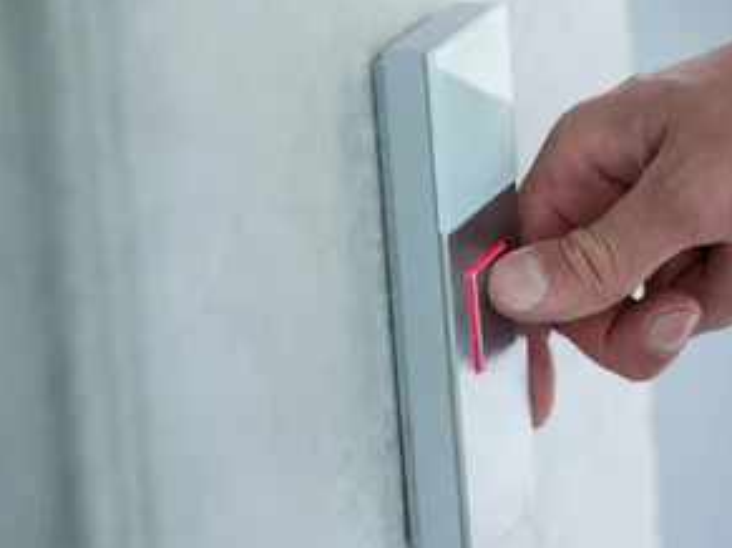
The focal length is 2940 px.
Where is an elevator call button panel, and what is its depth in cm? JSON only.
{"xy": [451, 282], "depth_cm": 93.2}
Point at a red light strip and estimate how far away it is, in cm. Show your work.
Position in the image: (476, 302)
Edge pixels: (471, 368), (499, 240)
Apparent size = sqrt((499 - 471)**2 + (368 - 240)**2) = 131 px
True size ~ 4.2 cm
Depth = focal length * true size / apparent size = 2940 * 4.2 / 131 = 94.3 cm
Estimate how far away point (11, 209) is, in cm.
73.6
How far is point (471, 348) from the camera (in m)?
0.945
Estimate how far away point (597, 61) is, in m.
1.147
